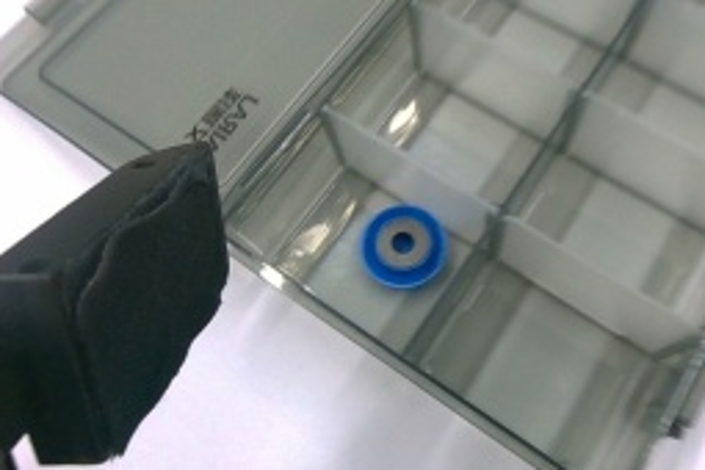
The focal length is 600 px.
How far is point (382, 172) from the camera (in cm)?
20.2
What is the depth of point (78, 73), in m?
0.233
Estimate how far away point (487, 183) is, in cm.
21.9
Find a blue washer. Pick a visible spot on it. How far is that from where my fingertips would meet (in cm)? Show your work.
Where the fingertips would meet: pixel (499, 207), depth ≈ 11.2 cm
Blue washer: pixel (402, 244), depth ≈ 20.6 cm
Ahead = object depth − fingertip depth = 20.6 − 11.2 = 9.4 cm
Right of the fingertips ≈ -2.5 cm
Down from the fingertips ≈ 1.4 cm
Straight-line distance = √(ahead² + right² + down²) = √(9.4² + (-2.5)² + 1.4²) = 9.8 cm
